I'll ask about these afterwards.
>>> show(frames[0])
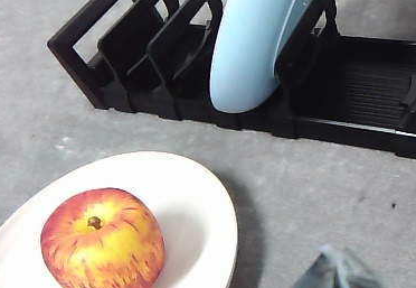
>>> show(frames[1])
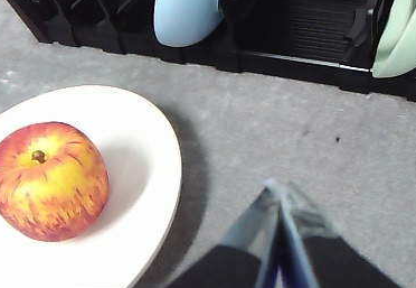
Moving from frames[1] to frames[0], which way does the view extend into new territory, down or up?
up
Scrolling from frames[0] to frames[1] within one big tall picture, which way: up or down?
down
